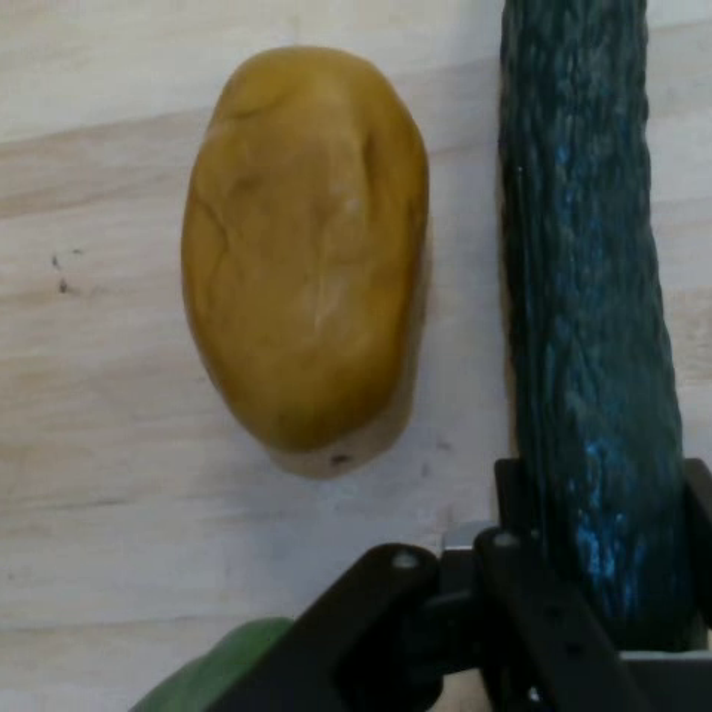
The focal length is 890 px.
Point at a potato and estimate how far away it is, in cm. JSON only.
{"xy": [306, 245], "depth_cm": 18.7}
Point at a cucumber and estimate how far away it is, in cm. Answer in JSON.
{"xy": [592, 297], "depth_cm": 16.1}
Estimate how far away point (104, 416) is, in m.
0.25
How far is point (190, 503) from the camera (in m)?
0.24
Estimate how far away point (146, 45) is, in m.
0.27
